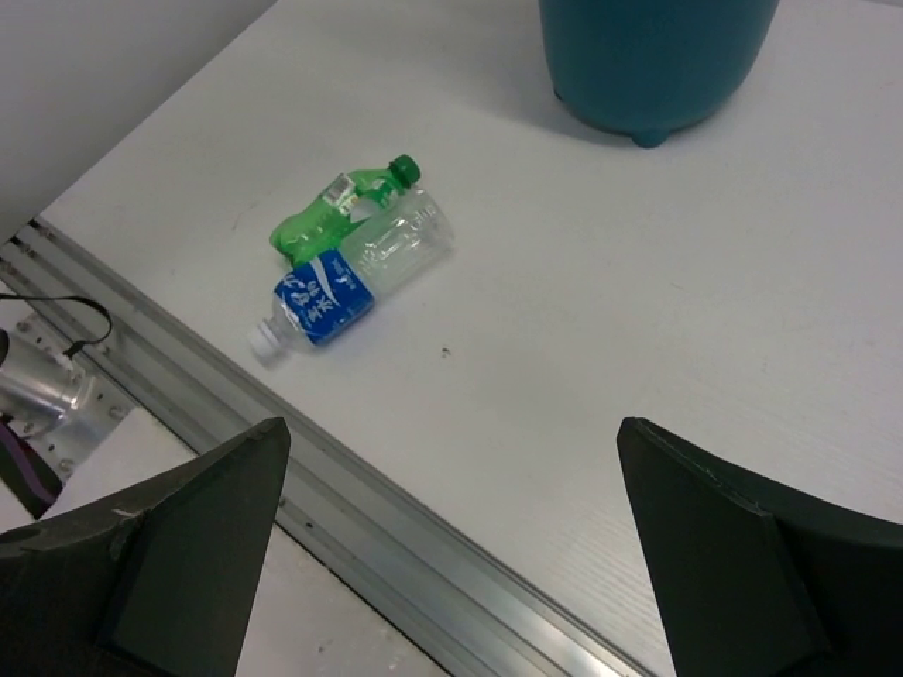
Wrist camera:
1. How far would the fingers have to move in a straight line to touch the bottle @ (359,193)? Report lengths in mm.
412 mm
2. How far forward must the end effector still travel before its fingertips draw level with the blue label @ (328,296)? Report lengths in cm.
26.4 cm
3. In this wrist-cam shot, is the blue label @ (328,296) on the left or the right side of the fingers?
left
